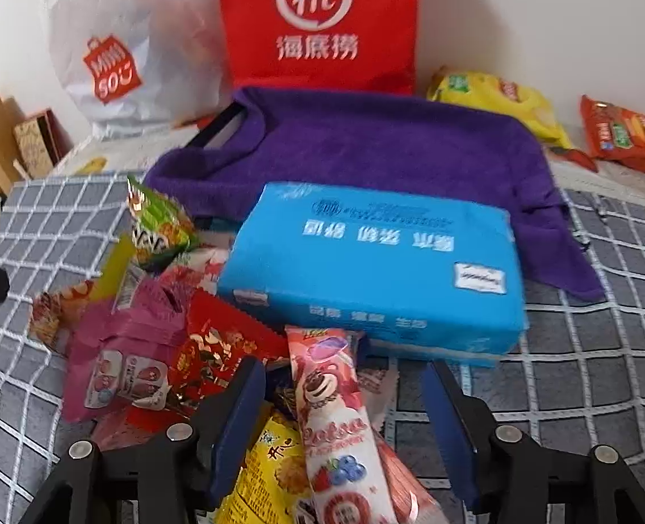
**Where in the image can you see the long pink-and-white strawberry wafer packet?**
(342, 435)

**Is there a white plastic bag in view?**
yes

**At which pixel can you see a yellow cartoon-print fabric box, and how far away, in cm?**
no yellow cartoon-print fabric box in this image

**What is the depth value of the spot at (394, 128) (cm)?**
about 36.8 cm

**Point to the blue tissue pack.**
(376, 264)

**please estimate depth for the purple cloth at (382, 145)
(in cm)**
about 34.5 cm

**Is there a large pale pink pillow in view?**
no

